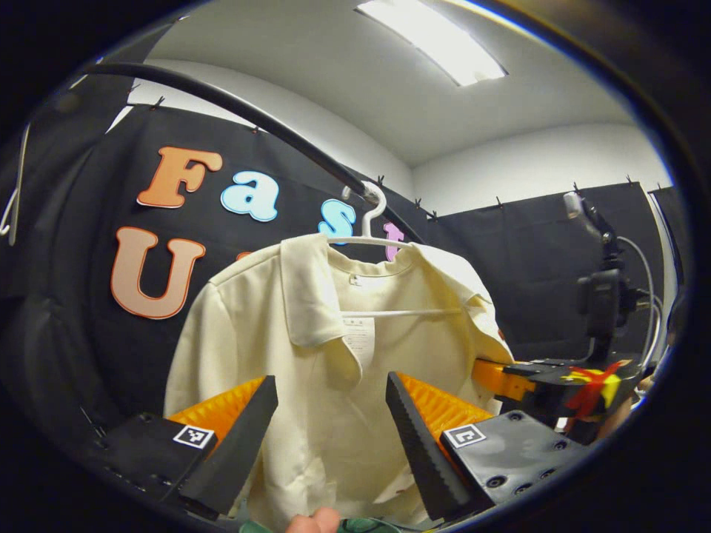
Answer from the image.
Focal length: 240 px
- Under 0.5 meters from the camera, the point at (164,197)?
= no
- Which of the two, the point at (352,118) or the point at (469,142), is further from the camera?
= point at (469,142)
- How far off is the point at (526,272) from whoever took this picture (m)? No need to be exact. Digits only.
= 1.0
- Out of the point at (476,140) and the point at (477,218), which one is the farther away?
= point at (476,140)
- Give me the direct distance from the point at (352,118) to the point at (476,140). In m, please. No need to be exact. Digits only.
= 1.3
- How far off is the point at (437,159) from whoever took this picture (m)? No need to be exact. Digits only.
= 2.2
